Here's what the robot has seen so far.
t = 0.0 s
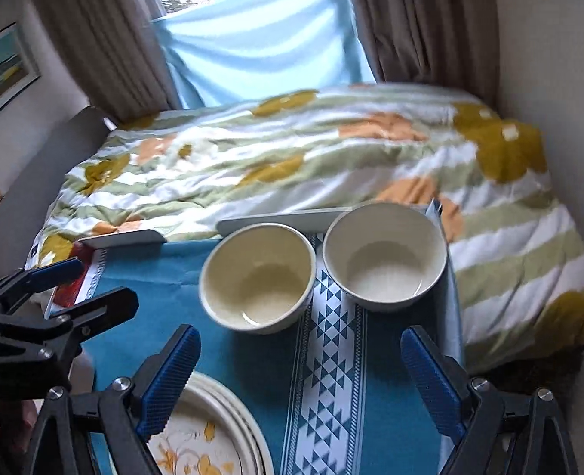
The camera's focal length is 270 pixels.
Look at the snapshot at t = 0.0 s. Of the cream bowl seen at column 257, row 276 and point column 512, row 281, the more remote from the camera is point column 512, row 281.
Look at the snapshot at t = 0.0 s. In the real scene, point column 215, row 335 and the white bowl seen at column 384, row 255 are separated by 21 cm, point to point.
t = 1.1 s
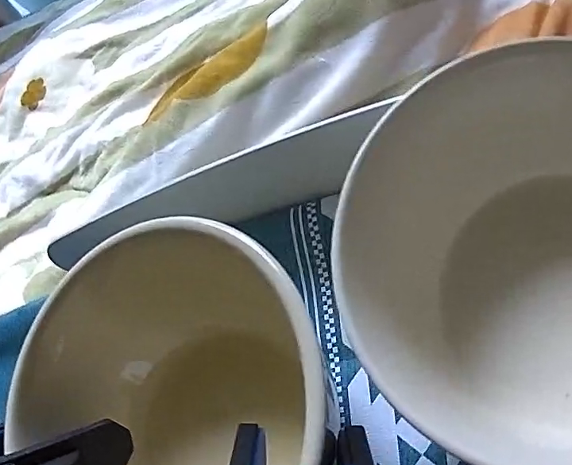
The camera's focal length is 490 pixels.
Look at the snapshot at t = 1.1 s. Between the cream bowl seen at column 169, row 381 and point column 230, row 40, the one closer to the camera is the cream bowl seen at column 169, row 381.
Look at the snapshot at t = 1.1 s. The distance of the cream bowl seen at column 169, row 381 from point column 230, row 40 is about 55 cm.
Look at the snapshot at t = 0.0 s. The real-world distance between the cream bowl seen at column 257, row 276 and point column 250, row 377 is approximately 11 cm.
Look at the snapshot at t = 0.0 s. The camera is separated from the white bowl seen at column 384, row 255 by 27 cm.
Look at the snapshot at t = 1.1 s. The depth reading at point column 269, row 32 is 50 cm.
